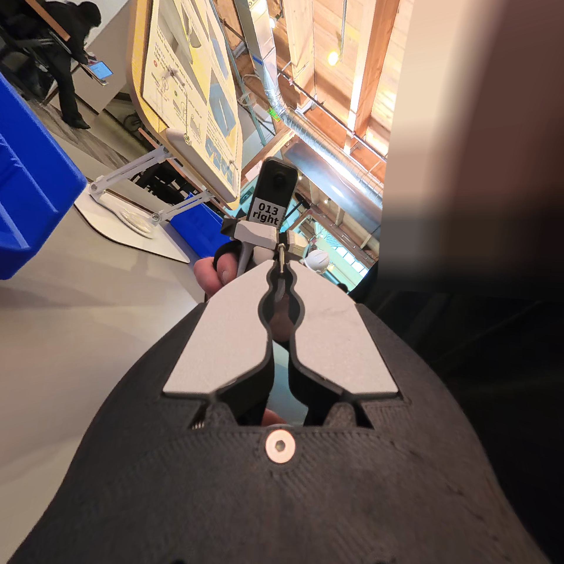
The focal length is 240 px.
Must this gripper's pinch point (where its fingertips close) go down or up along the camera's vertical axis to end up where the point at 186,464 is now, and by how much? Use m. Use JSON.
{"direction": "down", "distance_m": 0.046}

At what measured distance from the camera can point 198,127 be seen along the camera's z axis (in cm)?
39.3

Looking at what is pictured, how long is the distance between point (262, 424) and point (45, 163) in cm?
24.4

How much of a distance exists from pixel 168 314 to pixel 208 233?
1.226 ft

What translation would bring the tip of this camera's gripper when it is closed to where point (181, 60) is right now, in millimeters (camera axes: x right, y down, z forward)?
(-147, -311, 201)

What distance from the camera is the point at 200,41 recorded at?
0.395 m

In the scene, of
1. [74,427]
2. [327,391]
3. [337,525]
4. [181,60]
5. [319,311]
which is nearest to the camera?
[337,525]

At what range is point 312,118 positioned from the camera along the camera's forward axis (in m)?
4.550

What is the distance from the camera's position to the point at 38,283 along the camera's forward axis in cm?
19.3

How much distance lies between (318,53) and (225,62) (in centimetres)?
435.9

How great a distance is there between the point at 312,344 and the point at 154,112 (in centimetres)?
36.5

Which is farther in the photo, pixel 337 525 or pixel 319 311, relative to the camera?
pixel 319 311

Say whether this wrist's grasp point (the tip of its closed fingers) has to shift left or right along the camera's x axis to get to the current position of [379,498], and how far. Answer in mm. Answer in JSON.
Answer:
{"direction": "right", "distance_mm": 18}

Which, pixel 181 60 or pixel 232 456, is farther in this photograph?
pixel 181 60

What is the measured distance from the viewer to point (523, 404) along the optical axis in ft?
0.549

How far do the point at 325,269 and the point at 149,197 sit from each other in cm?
151.6

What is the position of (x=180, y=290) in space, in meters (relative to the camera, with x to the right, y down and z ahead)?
(-0.166, 0.014, 0.389)

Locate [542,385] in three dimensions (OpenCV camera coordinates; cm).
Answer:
(18.2, 7.3, 16.5)

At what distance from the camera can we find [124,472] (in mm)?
45

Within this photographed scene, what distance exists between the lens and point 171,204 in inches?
117.89

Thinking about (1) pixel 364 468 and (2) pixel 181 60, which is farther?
(2) pixel 181 60

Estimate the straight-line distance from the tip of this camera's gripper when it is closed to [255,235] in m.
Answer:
0.036

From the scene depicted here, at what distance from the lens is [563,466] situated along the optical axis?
139 mm

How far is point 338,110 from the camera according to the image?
164.67 inches

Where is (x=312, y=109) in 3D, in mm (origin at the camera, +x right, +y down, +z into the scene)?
(572, -3287, 4499)

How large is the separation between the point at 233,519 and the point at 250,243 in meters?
0.155

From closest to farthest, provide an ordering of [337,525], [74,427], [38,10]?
[337,525] < [74,427] < [38,10]
